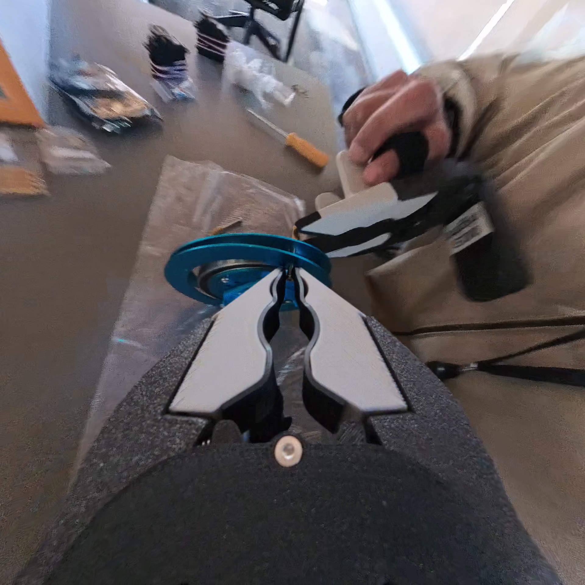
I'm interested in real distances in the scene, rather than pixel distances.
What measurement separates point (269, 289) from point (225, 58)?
1.580 feet

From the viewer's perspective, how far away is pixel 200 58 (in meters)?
0.39

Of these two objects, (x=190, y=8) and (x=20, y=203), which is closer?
(x=20, y=203)

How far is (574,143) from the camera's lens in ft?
0.65

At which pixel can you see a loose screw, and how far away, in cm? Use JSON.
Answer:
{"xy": [226, 226], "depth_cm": 27.3}

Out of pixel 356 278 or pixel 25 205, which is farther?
pixel 356 278

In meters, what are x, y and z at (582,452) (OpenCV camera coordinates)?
(0.193, 0.107, 0.163)

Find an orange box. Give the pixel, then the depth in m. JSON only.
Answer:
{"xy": [12, 95], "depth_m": 0.213}

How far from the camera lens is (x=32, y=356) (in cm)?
17.0

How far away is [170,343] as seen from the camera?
204 mm

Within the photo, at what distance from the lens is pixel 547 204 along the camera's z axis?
0.20 m

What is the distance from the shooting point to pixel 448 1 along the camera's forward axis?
78.61 inches

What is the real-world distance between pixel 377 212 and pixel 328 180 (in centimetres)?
24.8

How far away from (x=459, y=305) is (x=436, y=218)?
0.318 feet

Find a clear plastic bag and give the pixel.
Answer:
(205, 196)

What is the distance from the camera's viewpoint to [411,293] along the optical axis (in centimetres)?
28.2

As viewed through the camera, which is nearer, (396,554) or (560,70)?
(396,554)

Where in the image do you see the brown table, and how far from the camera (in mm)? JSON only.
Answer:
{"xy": [63, 253], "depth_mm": 204}

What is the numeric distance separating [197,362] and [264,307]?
0.109ft

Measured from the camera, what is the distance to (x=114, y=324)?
0.642 ft

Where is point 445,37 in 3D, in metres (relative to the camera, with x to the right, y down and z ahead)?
(1.230, -2.052, 1.976)

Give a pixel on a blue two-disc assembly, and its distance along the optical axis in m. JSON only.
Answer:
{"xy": [221, 250], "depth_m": 0.138}

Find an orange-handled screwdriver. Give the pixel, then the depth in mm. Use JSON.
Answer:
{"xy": [303, 148], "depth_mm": 366}
